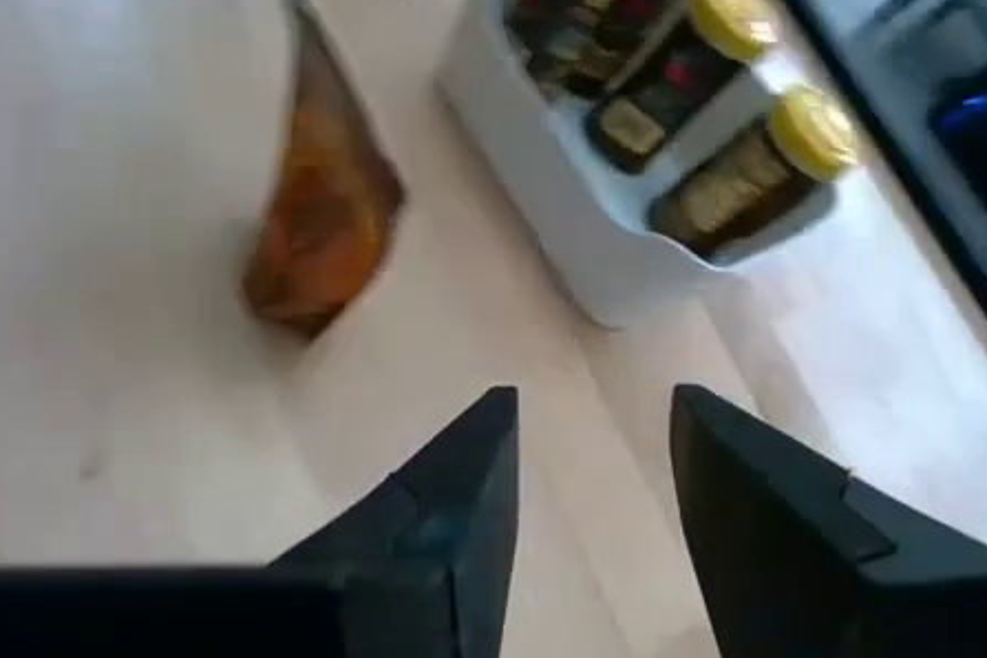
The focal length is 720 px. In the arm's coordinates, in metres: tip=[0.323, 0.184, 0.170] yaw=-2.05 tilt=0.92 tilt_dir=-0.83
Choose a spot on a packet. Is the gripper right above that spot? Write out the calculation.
Packet: at (321, 221)
Where the gripper would land: (354, 566)
Error right in the image ≈ -0.035 m
Error up in the image ≈ 0.100 m
Image right, in the arm's axes = (cos(yaw), sin(yaw)) = (cos(-2.05), sin(-2.05)) = (-0.461, -0.887)
Image up, in the arm's axes = (-sin(yaw), cos(yaw)) = (0.887, -0.461)
Move = error right * image right + error up * image up = -0.035 * (-0.461, -0.887) + 0.100 * (0.887, -0.461) = (0.105, -0.015) m
Goal = tip + move = (0.323, 0.184) + (0.105, -0.015) = (0.428, 0.169) m
Length of the move = sqrt(0.105^2 + (-0.015)^2) = 0.106 m
Lined up (within 0.02 m)? 0.106 >= 0.02, so no
